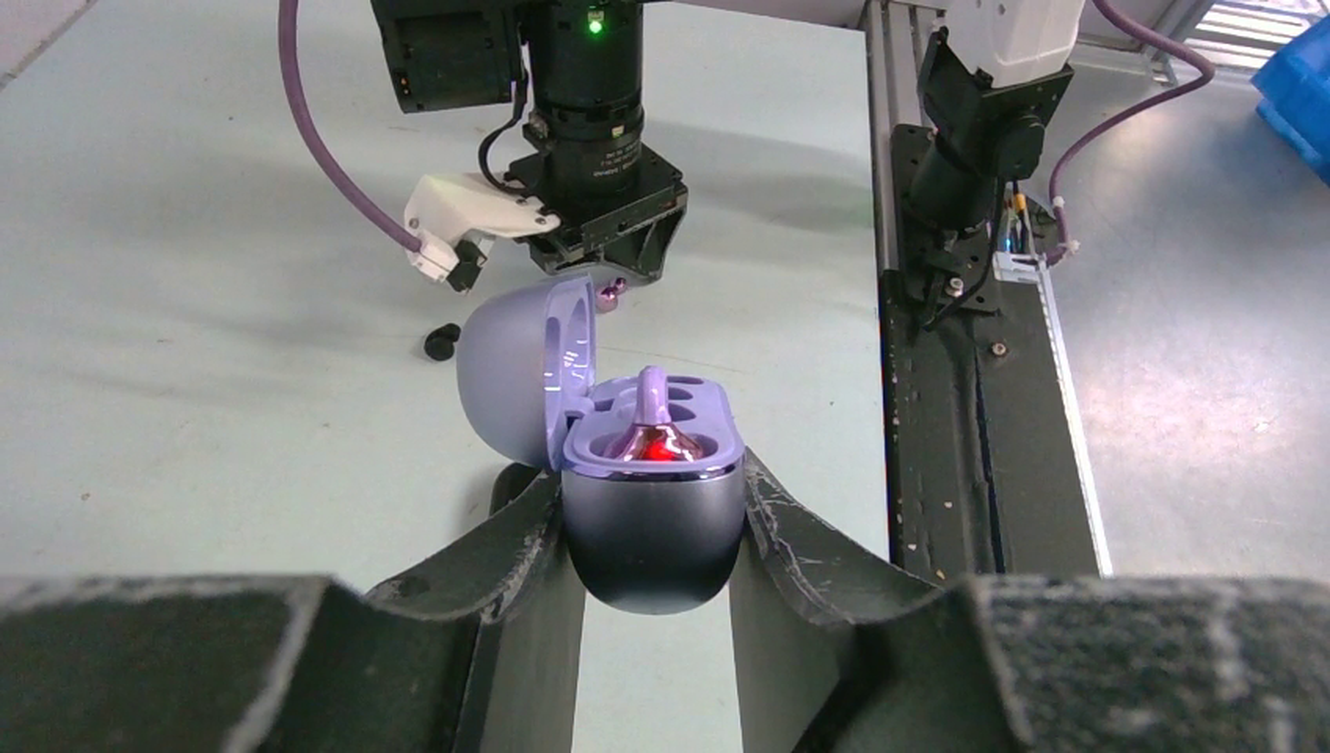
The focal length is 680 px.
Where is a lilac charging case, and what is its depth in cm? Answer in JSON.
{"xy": [653, 513], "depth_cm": 9.1}
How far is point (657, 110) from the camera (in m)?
0.589
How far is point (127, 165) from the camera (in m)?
0.502
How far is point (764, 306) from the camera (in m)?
0.485
